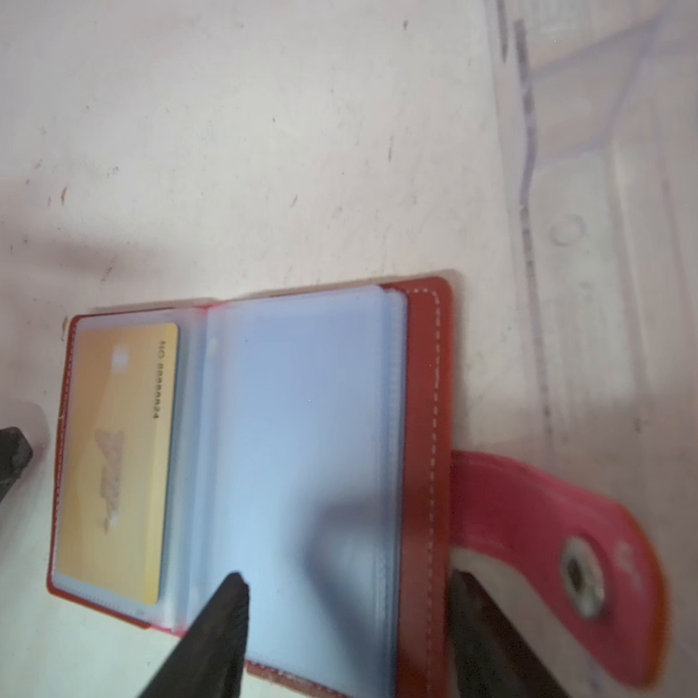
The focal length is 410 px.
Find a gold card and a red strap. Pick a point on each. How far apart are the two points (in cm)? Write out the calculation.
Gold card: at (114, 459), depth ≈ 14.8 cm
Red strap: at (558, 547), depth ≈ 8.8 cm
Gap in the image plane ≈ 12.9 cm
Depth gap = 14.8 - 8.8 = 6.0 cm
Distance = sqrt(gap in the image plane^2 + depth gap^2) = sqrt(12.9^2 + 6.0^2) = 14.2 cm
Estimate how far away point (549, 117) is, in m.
0.100
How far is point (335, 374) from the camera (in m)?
0.115
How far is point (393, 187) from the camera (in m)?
0.116
